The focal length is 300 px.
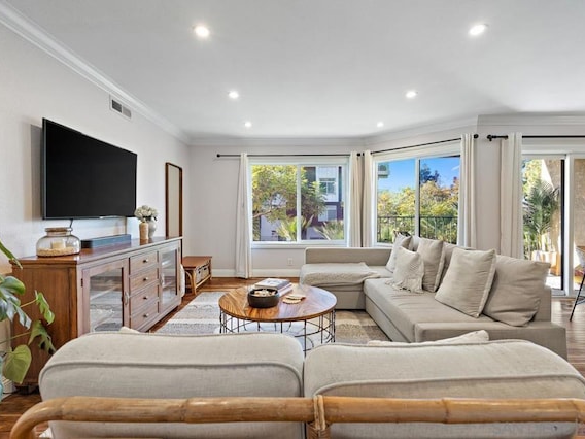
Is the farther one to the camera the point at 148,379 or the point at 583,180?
the point at 583,180

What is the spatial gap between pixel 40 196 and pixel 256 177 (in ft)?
11.8

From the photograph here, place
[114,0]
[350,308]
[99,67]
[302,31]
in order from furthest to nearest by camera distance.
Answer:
[350,308]
[99,67]
[302,31]
[114,0]

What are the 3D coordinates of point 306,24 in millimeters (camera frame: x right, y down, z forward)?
(94, -1352, 2090)

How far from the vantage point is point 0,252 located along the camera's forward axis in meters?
1.93

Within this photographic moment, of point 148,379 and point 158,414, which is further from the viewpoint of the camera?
point 148,379

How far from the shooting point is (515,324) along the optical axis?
2.04m

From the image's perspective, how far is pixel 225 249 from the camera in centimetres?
546

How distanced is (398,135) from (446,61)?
2.38 m

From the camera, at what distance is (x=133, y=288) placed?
2613 mm

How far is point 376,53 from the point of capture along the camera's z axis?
2.49 metres

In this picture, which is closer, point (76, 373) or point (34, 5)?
point (76, 373)

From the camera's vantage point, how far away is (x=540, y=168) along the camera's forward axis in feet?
14.4

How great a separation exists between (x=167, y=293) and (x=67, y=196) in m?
1.46

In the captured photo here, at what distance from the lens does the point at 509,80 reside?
3045 millimetres

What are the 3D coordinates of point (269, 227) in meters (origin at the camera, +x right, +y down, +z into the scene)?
(-0.44, 0.14, 5.61)

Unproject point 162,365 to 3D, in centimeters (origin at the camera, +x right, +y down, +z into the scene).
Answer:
(-29, 33, 67)

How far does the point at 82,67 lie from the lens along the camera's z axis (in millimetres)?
2609

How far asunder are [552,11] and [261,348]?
2.76 m

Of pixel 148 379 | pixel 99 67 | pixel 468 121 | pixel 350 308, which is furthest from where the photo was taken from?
pixel 468 121

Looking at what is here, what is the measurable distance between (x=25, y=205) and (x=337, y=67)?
107 inches

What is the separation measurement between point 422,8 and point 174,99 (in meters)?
2.68

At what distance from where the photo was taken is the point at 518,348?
2.63ft
